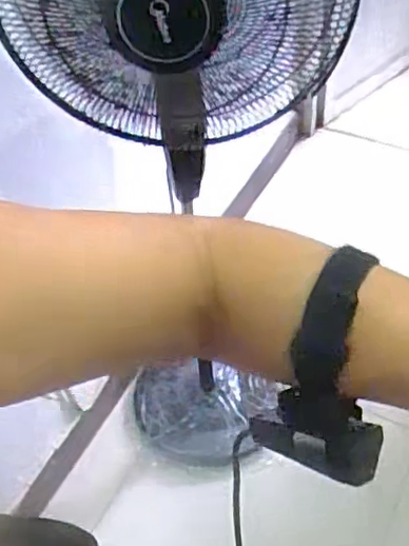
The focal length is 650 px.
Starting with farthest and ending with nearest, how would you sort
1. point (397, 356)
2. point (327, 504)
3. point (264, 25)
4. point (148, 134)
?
point (327, 504) → point (148, 134) → point (264, 25) → point (397, 356)

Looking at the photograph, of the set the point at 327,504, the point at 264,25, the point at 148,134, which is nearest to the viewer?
the point at 264,25

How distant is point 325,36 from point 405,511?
3.786 feet

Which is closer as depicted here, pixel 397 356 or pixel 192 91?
pixel 397 356

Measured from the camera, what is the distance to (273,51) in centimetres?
80.0

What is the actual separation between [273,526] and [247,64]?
1181 millimetres

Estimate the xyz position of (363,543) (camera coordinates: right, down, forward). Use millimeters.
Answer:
(380, 651, 1519)

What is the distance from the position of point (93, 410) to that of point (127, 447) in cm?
13.7

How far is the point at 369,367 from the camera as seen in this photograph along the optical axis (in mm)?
329

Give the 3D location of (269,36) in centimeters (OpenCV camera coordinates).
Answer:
(7.6, -27.4, 79.0)

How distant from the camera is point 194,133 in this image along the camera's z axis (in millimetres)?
927

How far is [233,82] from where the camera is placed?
828mm

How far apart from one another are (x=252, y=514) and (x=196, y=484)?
0.607ft

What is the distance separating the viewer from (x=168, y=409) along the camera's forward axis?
1625 millimetres

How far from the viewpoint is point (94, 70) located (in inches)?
32.13

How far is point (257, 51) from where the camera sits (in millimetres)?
800

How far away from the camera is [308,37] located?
0.80m

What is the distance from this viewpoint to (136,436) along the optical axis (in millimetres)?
1641

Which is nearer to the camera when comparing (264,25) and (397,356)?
(397,356)

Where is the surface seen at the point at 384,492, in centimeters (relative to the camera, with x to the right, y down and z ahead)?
(43.4, 53.5, 154.2)

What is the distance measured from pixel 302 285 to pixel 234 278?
0.04 meters

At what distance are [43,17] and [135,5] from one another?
118mm

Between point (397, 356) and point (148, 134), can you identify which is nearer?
point (397, 356)
